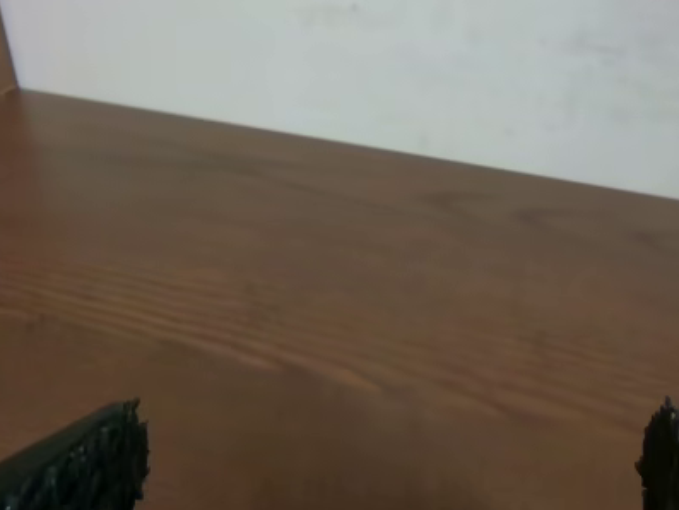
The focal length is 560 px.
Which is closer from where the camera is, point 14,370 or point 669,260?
point 14,370

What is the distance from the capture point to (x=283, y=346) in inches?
13.92

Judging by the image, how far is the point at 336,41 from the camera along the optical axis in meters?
0.57

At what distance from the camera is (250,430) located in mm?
301

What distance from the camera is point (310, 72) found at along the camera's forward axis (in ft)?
1.96

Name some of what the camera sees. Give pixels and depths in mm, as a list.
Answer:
- white wall (534,48): 525 mm

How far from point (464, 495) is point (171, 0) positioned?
0.56m

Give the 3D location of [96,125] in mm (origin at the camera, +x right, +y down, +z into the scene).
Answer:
(-262, -141, 629)

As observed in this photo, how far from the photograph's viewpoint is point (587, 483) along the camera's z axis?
27.6cm

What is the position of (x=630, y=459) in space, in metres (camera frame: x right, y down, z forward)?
(0.158, 0.111, 0.288)

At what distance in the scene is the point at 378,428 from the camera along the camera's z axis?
0.30 m

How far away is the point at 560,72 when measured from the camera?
1.739 ft

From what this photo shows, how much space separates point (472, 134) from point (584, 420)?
1.167ft

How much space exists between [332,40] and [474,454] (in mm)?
439

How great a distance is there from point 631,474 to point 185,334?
0.27 meters

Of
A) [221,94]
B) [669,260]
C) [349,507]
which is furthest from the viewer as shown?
[221,94]

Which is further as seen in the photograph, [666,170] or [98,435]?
[666,170]

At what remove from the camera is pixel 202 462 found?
28.3cm
